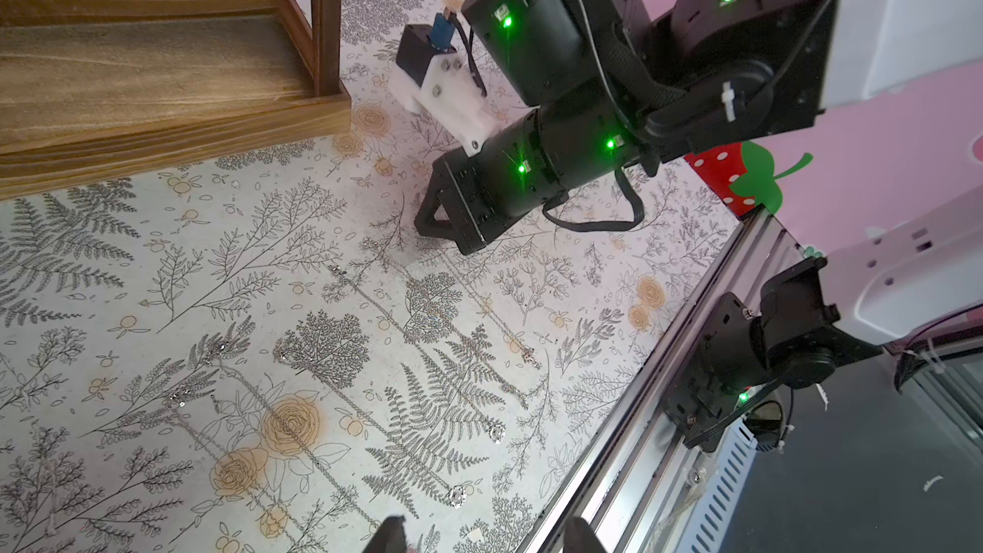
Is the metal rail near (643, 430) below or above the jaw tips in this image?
Above
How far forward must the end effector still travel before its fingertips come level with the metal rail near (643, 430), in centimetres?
About 22 cm
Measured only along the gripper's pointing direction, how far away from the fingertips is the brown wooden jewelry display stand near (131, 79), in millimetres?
About 305 mm
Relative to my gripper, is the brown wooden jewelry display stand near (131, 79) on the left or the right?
Left
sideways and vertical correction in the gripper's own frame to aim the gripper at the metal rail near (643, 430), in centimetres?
14 cm right, 18 cm down
